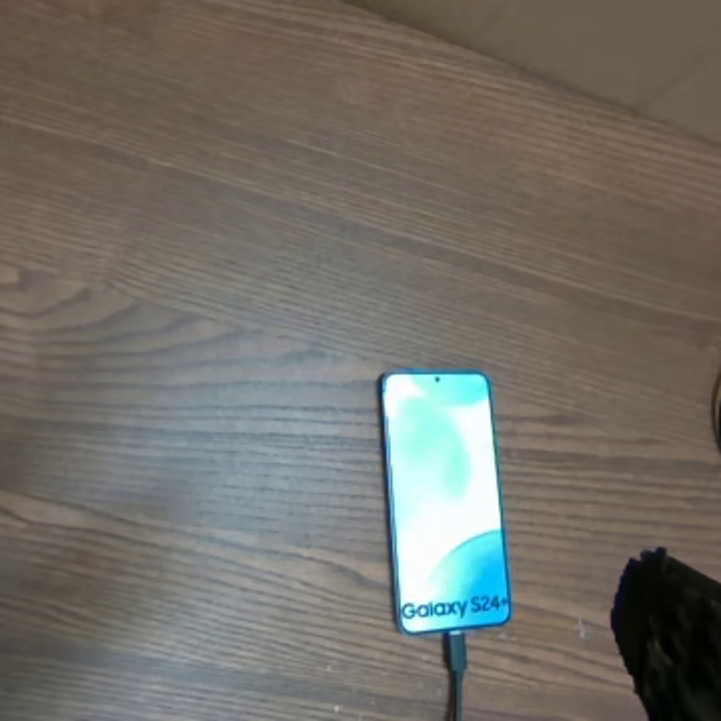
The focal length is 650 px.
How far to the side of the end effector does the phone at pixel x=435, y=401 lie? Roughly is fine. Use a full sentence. The left/right gap between the gripper fingers and the phone at pixel x=435, y=401 measures 10 cm right.
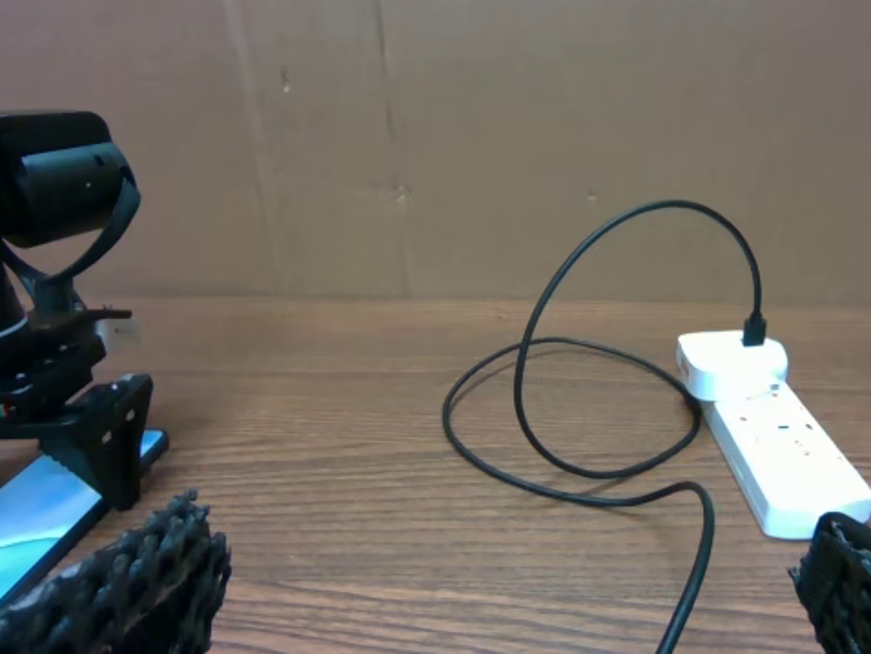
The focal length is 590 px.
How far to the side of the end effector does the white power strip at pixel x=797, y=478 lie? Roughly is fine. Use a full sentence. The left/right gap between the gripper fingers and the white power strip measures 16 cm right.
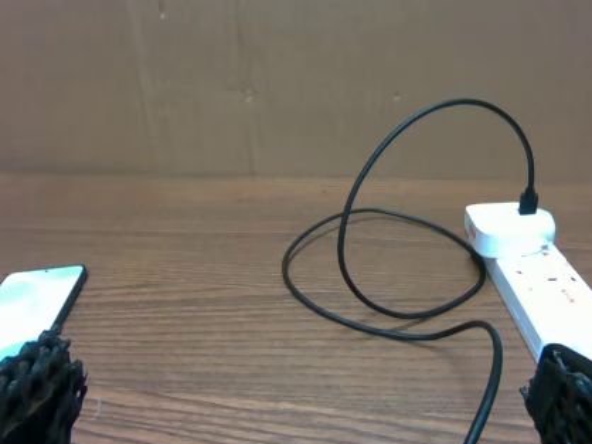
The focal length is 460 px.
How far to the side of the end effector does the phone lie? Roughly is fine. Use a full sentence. The left/right gap between the gripper fingers and the phone measures 25 cm left.
